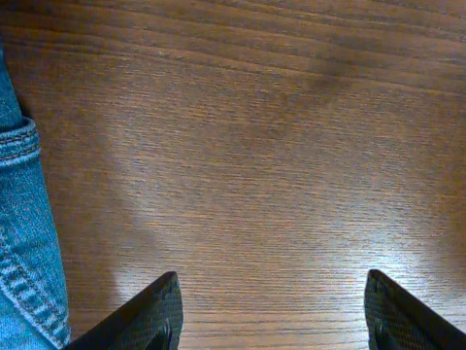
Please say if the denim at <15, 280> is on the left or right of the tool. left
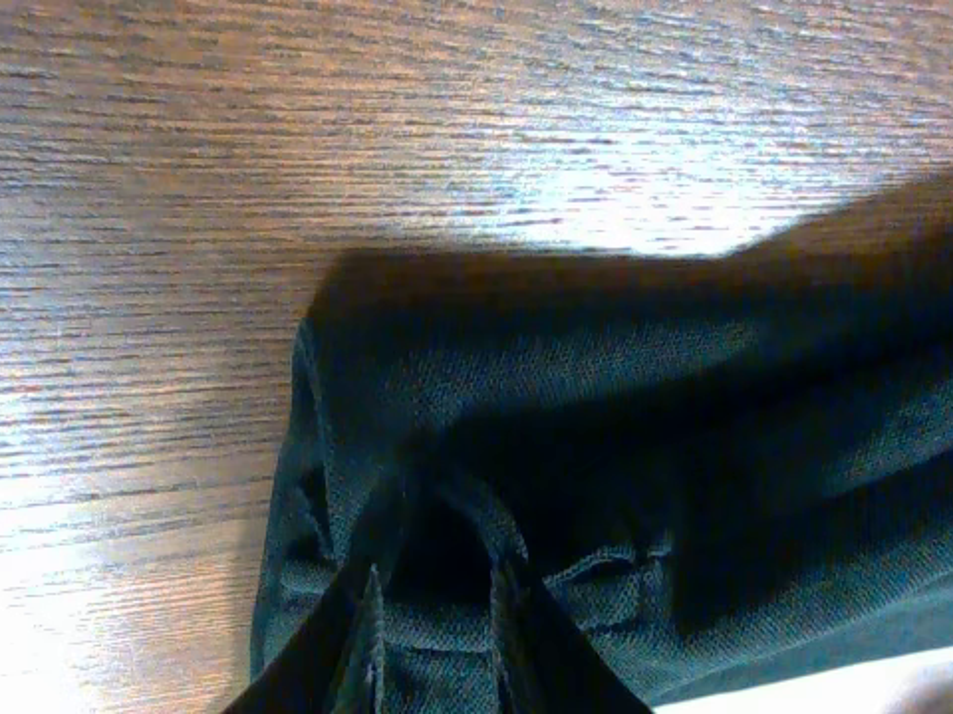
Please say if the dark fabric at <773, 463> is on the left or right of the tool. right
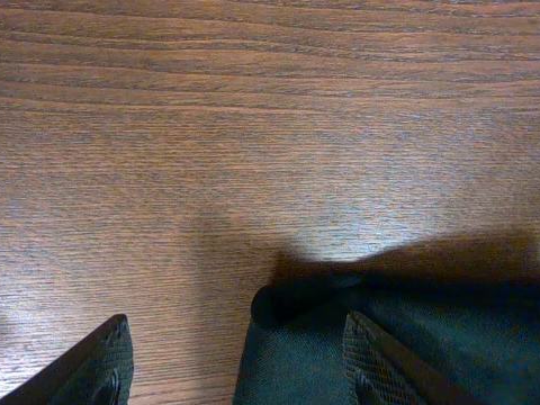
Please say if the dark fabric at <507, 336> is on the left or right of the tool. right
